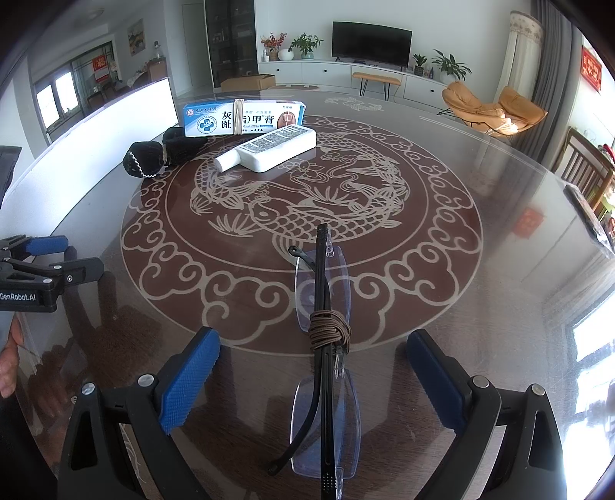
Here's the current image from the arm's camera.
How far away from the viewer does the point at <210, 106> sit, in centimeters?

20.3

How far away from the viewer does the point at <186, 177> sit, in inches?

8.2

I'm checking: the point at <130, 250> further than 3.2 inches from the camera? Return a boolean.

True

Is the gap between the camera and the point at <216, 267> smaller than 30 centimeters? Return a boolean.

True

